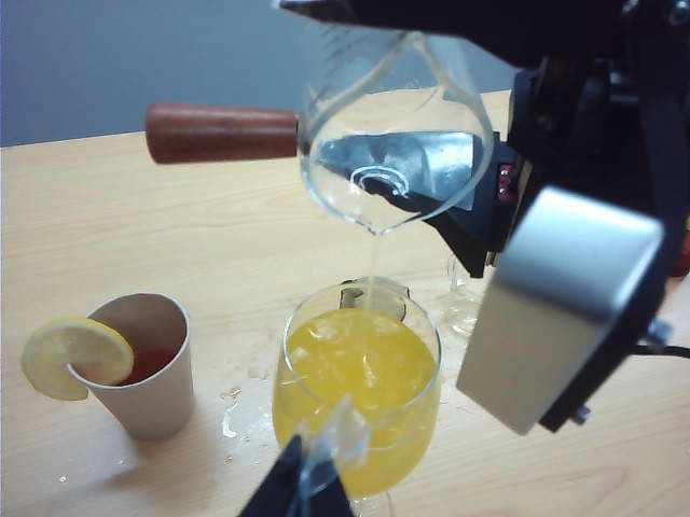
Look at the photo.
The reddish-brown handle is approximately 1.7 cm in width.
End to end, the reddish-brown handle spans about 4.5 cm.
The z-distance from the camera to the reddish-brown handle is 15.2 cm.
